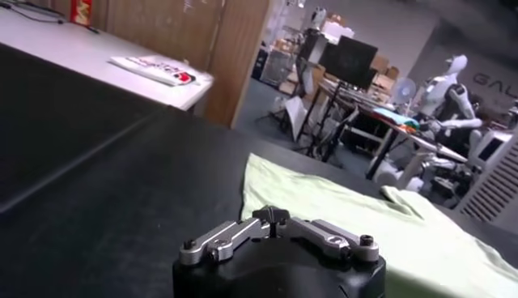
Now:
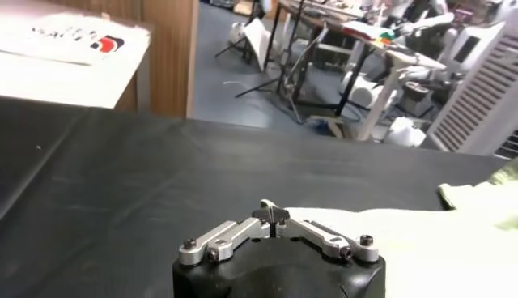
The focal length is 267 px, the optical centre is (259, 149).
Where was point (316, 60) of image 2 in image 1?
[348, 142]
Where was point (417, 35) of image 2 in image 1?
[447, 134]
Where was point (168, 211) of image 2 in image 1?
[209, 167]
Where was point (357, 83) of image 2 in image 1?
[383, 167]
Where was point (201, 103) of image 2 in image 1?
hidden
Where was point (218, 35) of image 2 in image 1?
[261, 104]
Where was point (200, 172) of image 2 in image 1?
[234, 156]
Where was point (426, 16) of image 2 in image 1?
[455, 119]
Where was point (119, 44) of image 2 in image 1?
[192, 79]
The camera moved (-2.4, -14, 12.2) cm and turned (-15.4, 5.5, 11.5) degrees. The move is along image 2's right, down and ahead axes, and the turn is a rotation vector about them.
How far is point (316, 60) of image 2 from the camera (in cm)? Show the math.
Same point in image 1: (348, 142)
Lens distortion: small
Corrected for the turn = (348, 142) rotated by (15.4, -5.5, -11.5) degrees = (314, 54)
Parallax in y = 54 − 60 = -6 px, too small to triangulate
Depth ≈ 387.2 cm
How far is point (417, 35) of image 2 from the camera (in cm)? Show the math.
Same point in image 1: (447, 134)
Lens distortion: small
Corrected for the turn = (447, 134) rotated by (15.4, -5.5, -11.5) degrees = (409, 27)
Parallax in x = 409 − 417 = -8 px, too small to triangulate
Depth ≈ 252.2 cm
